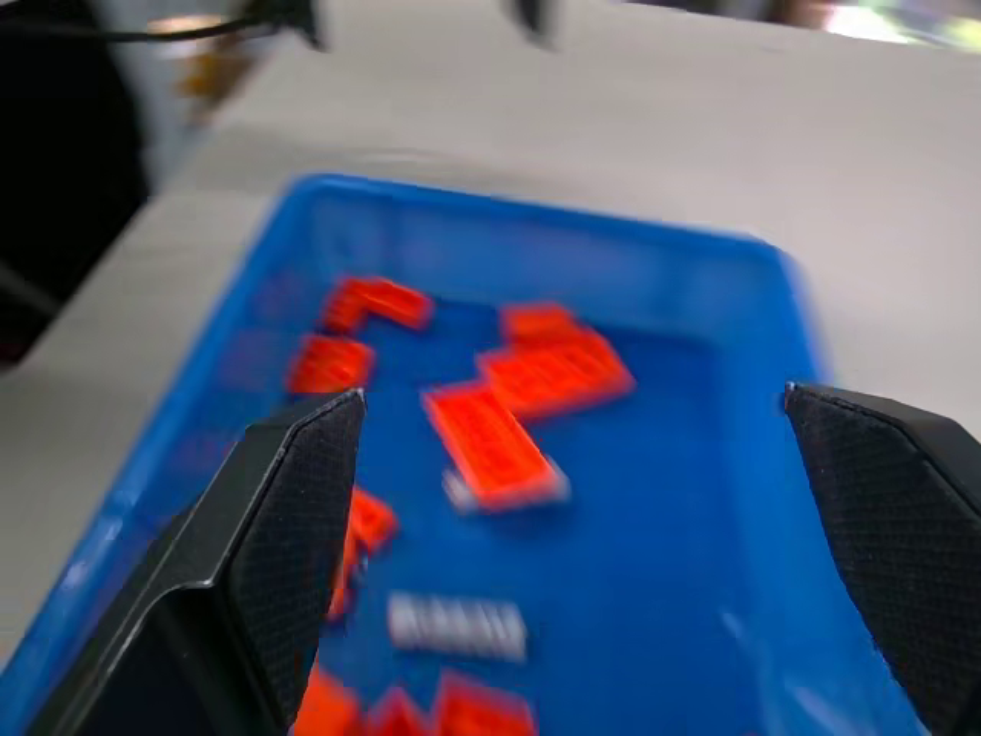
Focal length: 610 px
Query: Please work out how wide the silvery battery at [471, 627] is. Report lengths in cm.
Result: 1.7 centimeters.
Query: The silvery battery at [471, 627] length?
1) 10.3 centimeters
2) 22.4 centimeters
3) 48.7 centimeters
4) 4.7 centimeters
Result: 4)
Query: The silvery battery at [471, 627] is how far from the camera?
1) 118.1 centimeters
2) 20.2 centimeters
3) 36.4 centimeters
4) 65.5 centimeters
Result: 2)
